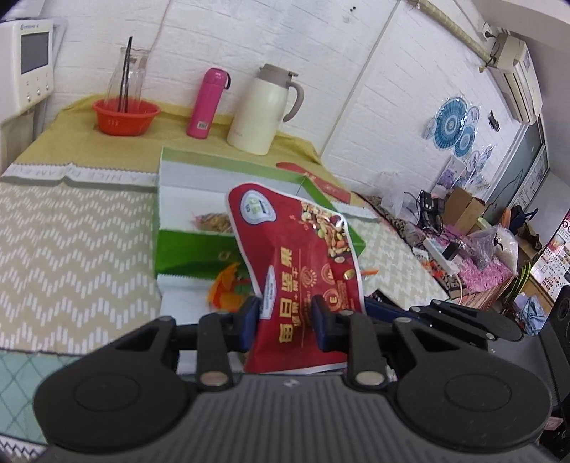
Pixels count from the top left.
- which farther point (481,299) vs point (229,242): Point (481,299).
- point (375,163) behind point (382,245) (depth): 53.1 centimeters.
- point (502,275) z distance from camera: 127.5 centimeters.
- point (506,252) distance from viewpoint: 144.5 centimeters.
- depth reading for point (309,103): 81.0 centimeters.
- point-to-point distance point (502,275)–point (375,163): 111.8 centimeters.
